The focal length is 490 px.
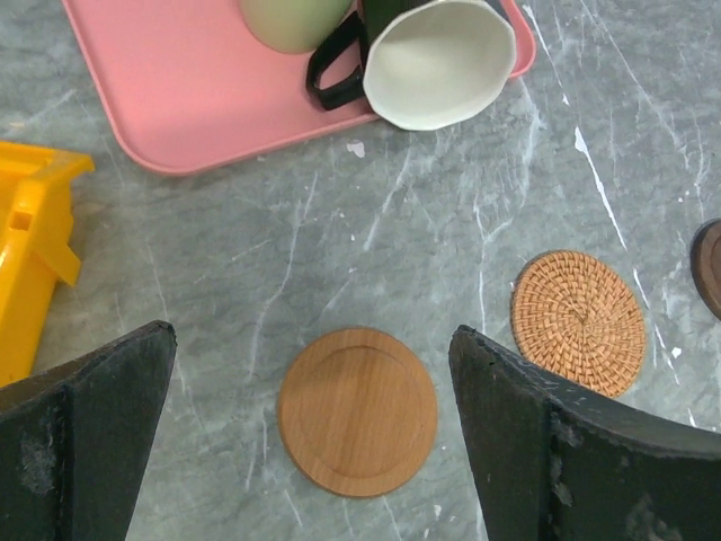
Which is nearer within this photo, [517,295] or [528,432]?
[528,432]

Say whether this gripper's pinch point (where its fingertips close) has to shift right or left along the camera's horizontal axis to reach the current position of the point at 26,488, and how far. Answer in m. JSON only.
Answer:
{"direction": "left", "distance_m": 0.039}

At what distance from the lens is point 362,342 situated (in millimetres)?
277

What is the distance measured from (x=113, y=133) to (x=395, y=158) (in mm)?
176

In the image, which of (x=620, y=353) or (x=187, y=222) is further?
(x=620, y=353)

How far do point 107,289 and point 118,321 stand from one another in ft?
0.06

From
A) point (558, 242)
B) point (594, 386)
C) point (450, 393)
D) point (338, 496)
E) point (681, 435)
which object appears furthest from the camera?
point (558, 242)

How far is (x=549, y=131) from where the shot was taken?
0.37 m

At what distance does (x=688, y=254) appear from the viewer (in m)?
0.38

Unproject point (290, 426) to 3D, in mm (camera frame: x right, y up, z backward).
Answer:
(-37, -82, -254)

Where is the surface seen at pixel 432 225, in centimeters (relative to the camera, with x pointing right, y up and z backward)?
(4.6, 2.9, -31.9)

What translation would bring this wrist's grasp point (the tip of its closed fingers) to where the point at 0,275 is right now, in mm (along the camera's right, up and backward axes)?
(-116, 17, -20)

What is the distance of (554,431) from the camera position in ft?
0.27

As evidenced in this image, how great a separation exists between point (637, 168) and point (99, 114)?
382mm

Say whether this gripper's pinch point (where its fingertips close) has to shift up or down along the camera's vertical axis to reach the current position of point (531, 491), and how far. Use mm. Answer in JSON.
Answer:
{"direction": "down", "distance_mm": 22}

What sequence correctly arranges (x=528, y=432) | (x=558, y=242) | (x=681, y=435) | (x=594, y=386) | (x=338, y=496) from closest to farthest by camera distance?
(x=681, y=435), (x=528, y=432), (x=338, y=496), (x=594, y=386), (x=558, y=242)

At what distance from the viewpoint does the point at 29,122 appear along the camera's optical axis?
10.37 inches

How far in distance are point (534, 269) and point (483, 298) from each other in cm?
4.2

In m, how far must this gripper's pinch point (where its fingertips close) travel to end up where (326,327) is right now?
0.13

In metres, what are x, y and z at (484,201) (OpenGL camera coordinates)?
(0.084, 0.047, -0.336)

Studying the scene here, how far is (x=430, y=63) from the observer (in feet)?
1.02

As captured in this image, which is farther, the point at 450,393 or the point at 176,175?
the point at 450,393

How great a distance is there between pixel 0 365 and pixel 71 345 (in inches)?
2.38

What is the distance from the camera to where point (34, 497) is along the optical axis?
3.02 inches

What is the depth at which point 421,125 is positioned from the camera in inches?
12.04

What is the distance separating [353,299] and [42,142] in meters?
0.20

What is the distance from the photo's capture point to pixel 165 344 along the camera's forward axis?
0.456 ft
